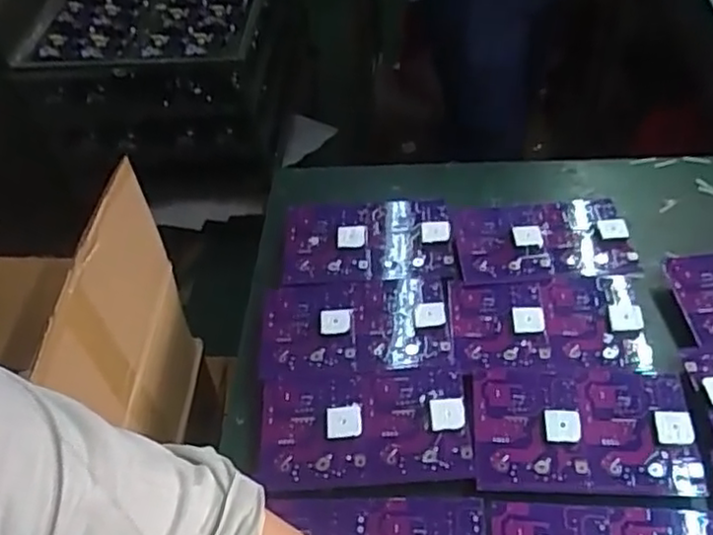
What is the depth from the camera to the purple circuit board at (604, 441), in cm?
64.4
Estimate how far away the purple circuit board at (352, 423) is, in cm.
66.2
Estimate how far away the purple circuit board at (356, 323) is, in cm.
74.0
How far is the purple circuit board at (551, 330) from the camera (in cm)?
72.5
